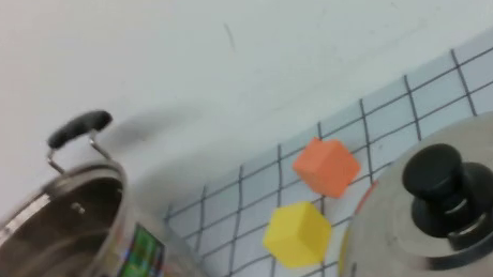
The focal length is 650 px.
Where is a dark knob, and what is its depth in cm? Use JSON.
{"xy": [453, 190], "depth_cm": 37.2}
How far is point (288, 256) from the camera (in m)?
0.508
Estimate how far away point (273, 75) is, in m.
0.626
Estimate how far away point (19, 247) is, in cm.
59.6
